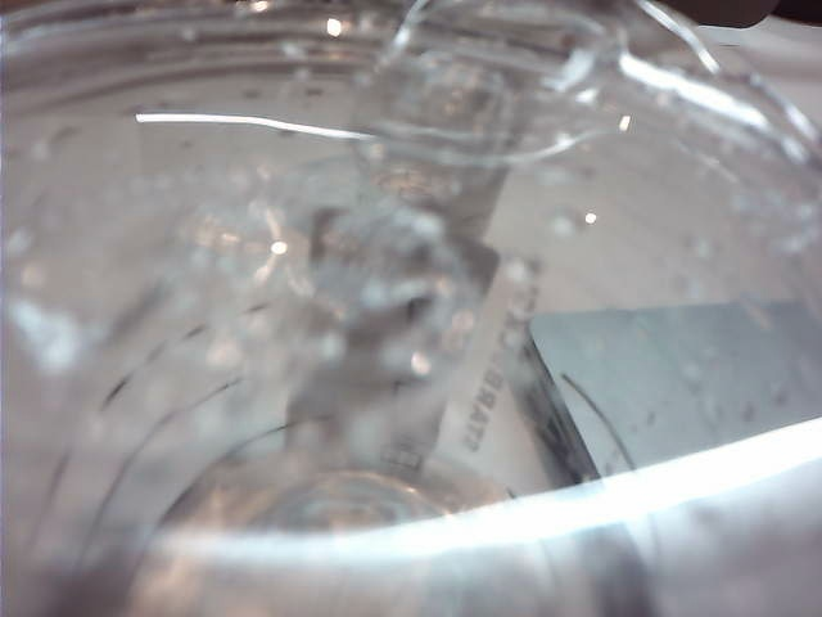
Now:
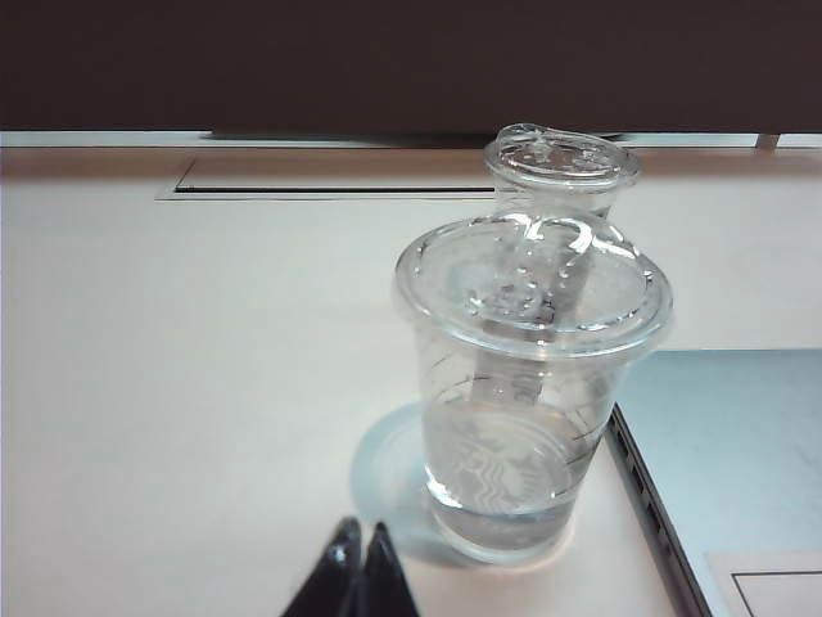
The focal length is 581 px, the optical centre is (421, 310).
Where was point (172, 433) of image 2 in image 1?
out of view
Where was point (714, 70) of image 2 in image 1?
out of view
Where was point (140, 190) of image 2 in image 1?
out of view
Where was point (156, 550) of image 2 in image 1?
out of view
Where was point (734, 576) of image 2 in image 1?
out of view
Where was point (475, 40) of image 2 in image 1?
out of view
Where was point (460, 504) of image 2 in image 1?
out of view
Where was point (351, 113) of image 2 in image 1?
out of view
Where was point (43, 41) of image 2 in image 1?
out of view
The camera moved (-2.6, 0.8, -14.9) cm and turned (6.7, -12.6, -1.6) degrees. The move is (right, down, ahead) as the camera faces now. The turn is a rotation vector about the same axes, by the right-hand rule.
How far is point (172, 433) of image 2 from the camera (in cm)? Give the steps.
Same point in image 1: out of view, so can't triangulate
Depth ≈ 31.2 cm
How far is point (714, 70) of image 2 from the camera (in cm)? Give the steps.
Same point in image 1: out of view, so can't triangulate
Depth ≈ 68.4 cm
